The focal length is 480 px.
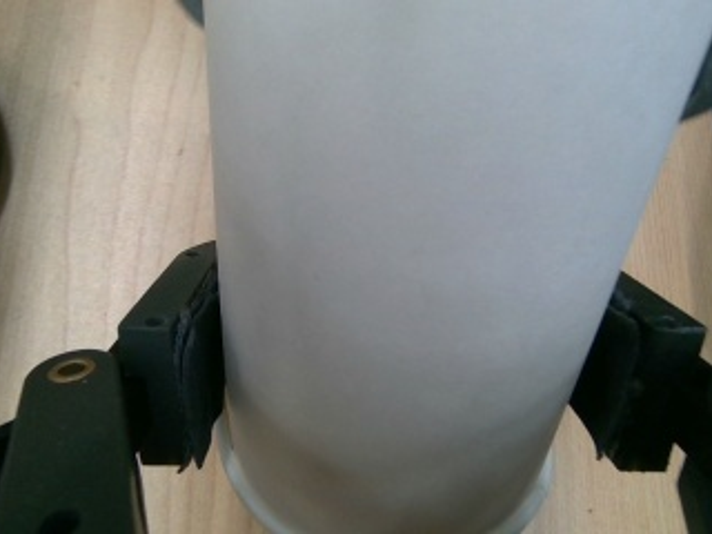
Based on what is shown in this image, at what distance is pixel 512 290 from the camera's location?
0.055 meters

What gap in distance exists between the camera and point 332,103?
47 millimetres

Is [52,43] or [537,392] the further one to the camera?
[52,43]

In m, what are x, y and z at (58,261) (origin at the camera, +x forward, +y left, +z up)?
(0.144, 0.091, 0.002)

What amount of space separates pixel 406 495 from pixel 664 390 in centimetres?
4.1

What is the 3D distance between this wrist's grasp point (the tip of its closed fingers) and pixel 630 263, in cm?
13.0

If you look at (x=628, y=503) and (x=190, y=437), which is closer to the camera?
(x=190, y=437)

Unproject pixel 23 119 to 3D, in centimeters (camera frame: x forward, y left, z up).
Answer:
(15.1, 10.8, 4.8)

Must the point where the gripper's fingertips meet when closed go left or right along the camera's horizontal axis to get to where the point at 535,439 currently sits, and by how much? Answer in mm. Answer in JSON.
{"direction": "right", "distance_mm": 22}

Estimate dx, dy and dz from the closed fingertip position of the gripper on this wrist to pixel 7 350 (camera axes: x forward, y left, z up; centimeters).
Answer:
(2.1, 10.6, -1.7)

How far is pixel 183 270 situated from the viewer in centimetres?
8.6

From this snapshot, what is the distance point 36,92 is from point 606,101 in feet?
0.565

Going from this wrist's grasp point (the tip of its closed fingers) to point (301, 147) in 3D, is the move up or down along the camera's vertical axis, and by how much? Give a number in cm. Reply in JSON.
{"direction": "up", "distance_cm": 2.0}

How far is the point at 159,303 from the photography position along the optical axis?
0.246 feet

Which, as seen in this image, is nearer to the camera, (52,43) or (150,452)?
(150,452)

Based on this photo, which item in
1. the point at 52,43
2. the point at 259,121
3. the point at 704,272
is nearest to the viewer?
the point at 259,121

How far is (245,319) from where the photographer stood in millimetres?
68

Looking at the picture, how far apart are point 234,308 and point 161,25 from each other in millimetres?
145

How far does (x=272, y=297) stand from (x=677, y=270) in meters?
0.193

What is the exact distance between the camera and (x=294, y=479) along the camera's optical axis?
76 mm

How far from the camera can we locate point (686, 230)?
202 mm

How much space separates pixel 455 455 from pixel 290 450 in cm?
2.4

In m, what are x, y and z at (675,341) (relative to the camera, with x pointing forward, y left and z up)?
(0.070, -0.045, -0.011)

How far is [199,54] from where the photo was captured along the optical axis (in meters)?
0.169

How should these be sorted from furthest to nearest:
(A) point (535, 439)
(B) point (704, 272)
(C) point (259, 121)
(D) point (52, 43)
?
(B) point (704, 272), (D) point (52, 43), (A) point (535, 439), (C) point (259, 121)

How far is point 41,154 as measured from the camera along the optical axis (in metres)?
0.149
